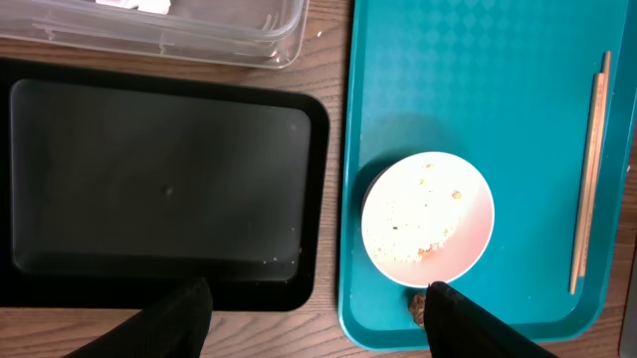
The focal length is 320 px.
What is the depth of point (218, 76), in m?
0.283
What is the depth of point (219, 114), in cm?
28.5
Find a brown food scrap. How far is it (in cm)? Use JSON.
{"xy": [416, 303], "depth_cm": 32.0}
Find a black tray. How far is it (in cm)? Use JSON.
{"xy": [162, 179], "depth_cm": 28.6}
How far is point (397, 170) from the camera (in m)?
0.300
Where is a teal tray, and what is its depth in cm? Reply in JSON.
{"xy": [474, 69], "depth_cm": 31.3}
